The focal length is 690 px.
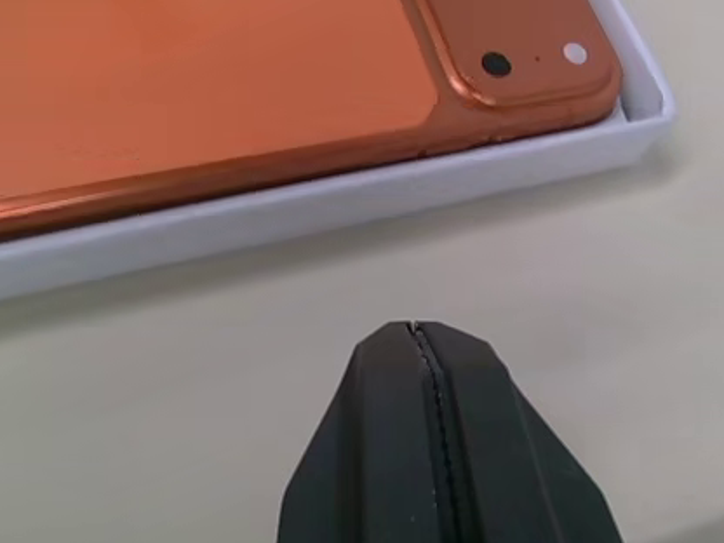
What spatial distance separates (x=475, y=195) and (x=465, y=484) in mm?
118

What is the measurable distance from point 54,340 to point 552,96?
12.8 centimetres

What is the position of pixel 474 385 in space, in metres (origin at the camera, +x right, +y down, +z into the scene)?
(0.012, 0.012, 0.074)

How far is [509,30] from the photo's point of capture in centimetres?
17.7

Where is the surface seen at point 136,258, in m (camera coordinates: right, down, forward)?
(-0.048, -0.003, 0.145)

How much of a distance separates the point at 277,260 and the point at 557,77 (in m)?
0.083

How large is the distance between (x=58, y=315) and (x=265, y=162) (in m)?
0.054

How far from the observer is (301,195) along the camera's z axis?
0.486 ft

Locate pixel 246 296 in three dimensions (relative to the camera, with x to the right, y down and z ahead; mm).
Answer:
(-25, 6, 150)

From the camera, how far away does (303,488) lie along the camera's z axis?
0.223ft

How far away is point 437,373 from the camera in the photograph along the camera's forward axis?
0.077m

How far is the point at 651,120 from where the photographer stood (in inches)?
6.97

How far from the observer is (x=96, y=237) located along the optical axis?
0.136 meters

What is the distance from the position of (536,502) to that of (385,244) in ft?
0.345

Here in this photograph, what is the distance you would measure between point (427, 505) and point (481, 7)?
14.9 centimetres

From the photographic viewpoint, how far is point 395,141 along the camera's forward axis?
16.0 cm

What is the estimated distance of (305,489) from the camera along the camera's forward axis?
0.222ft

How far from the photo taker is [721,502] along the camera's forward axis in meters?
0.149
